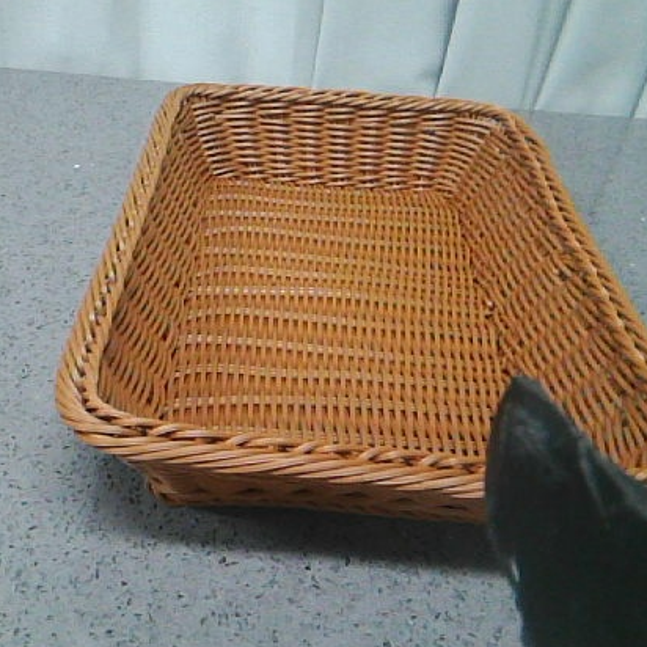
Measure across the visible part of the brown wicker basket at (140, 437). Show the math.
Real size ~ 24.2 cm
Edges: (89, 286), (641, 320)
Apparent size = sqrt((641 - 89)**2 + (320 - 286)**2) = 553 px
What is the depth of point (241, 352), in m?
0.389
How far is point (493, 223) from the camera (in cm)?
47.5
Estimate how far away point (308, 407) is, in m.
0.361
